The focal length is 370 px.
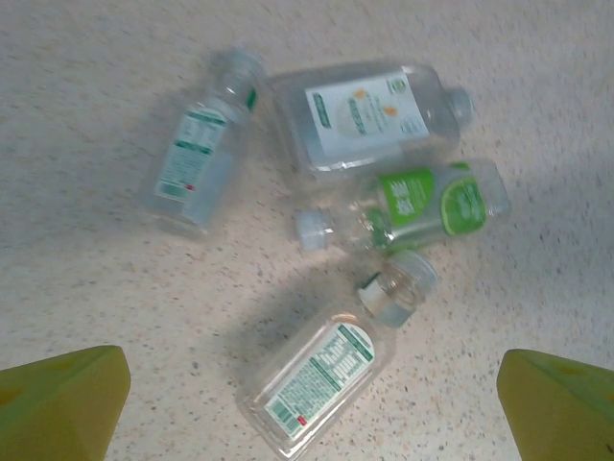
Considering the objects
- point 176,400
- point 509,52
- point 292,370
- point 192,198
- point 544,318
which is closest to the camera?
point 292,370

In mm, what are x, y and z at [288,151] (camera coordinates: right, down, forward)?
(-15, -64, 303)

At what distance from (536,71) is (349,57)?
196 millimetres

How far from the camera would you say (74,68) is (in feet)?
1.135

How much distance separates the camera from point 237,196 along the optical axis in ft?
1.058

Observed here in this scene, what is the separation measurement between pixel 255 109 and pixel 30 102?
7.97 inches

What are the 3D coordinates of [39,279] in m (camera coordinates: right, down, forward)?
(-0.211, 0.039, 0.292)

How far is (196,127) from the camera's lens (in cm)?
27.2

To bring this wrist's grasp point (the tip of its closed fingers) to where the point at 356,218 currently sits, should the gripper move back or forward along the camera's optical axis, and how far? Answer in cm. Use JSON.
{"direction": "forward", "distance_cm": 18.0}

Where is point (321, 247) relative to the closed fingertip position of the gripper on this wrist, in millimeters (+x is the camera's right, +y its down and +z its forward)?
(10, -21, 191)

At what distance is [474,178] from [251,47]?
0.244 m

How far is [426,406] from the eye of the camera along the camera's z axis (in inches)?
11.27

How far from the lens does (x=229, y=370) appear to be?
0.932 ft

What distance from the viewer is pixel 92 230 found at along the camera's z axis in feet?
1.003

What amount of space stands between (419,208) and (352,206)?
4.8 centimetres

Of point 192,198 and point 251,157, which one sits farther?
point 251,157

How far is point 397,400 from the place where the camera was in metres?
0.286

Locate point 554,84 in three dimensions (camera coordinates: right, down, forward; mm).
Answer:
(254, -150, 380)

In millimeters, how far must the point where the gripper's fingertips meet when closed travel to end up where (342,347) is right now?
152

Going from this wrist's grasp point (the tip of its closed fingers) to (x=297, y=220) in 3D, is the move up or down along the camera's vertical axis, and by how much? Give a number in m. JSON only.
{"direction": "up", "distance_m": 0.041}

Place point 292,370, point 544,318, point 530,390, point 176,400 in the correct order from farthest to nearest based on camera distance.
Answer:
point 544,318 → point 176,400 → point 292,370 → point 530,390

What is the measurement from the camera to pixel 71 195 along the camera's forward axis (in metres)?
0.312

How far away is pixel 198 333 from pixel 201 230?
0.268 feet

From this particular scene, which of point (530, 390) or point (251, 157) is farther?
point (251, 157)

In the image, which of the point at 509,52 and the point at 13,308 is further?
the point at 509,52

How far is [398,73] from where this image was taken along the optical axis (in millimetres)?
306

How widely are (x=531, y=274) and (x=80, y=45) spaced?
1.528 feet
